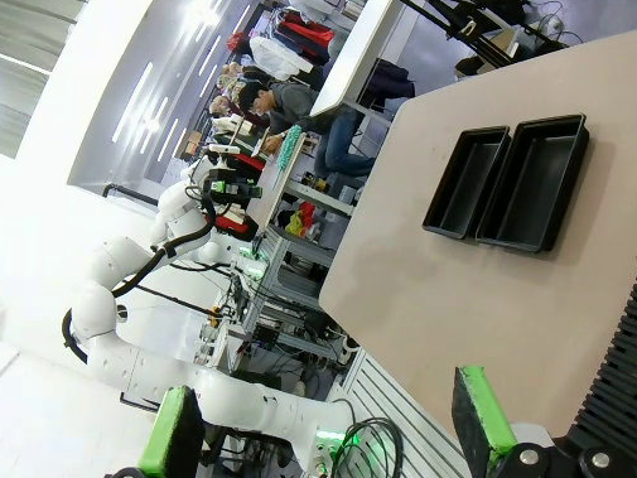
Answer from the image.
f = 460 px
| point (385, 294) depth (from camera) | 86 cm |
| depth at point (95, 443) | 322 cm |
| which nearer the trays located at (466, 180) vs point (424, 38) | the trays located at (466, 180) |
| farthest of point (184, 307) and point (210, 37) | point (210, 37) |
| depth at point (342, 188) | 347 cm |
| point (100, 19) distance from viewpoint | 363 cm |
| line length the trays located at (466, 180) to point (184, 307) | 246 cm |
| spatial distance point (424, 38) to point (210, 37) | 410 cm |
